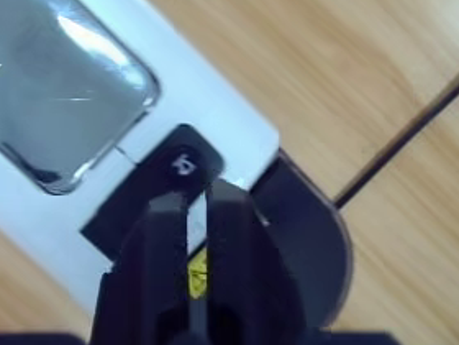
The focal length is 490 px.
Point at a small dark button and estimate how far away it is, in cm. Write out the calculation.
Location: (182, 163)
Endpoints: (100, 249), (208, 141)
Span in the image = sqrt((208 - 100)^2 + (249 - 141)^2) = 153 px
Real span: about 4.7 cm
Depth = focal length * real span / span in the image = 490 * 4.7 / 153 = 15.1 cm
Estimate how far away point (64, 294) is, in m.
0.364
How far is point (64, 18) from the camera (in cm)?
14.8
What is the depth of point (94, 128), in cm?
14.7
